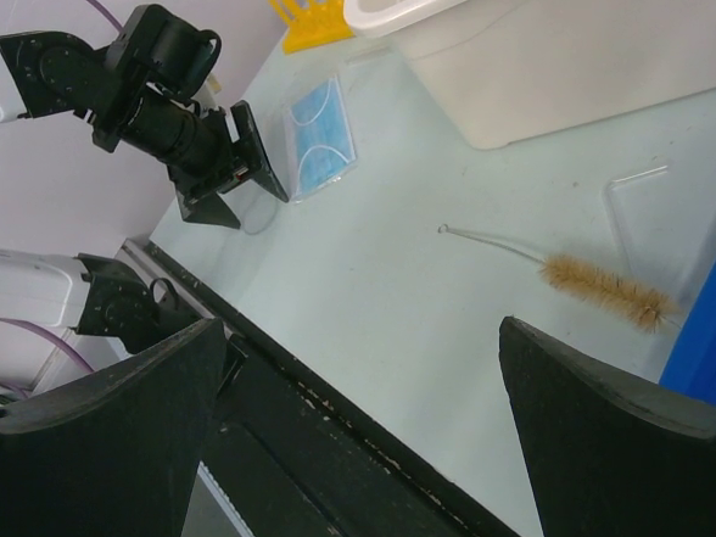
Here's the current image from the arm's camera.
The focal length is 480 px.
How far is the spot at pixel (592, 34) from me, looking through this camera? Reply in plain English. I'd say 311mm.
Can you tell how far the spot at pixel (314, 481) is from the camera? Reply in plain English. The camera is 396mm from the spot at pixel (314, 481).
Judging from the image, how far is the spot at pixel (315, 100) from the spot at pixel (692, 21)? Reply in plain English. They're about 445mm apart.
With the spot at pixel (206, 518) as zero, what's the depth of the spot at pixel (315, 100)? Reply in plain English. Roughly 199mm farther from the camera.
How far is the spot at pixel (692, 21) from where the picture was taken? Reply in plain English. About 295mm from the camera.
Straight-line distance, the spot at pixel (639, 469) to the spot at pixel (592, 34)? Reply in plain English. Straight line: 322mm.
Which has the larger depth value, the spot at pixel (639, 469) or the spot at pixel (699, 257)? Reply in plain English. Looks like the spot at pixel (699, 257).
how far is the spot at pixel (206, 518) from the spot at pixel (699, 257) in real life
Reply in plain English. Best guess: 463mm.
